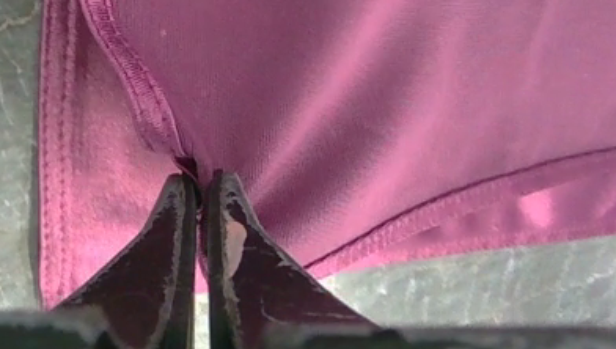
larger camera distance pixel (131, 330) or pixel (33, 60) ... pixel (33, 60)
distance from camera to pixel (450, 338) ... 3.5 centimeters
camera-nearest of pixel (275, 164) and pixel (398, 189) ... pixel (275, 164)
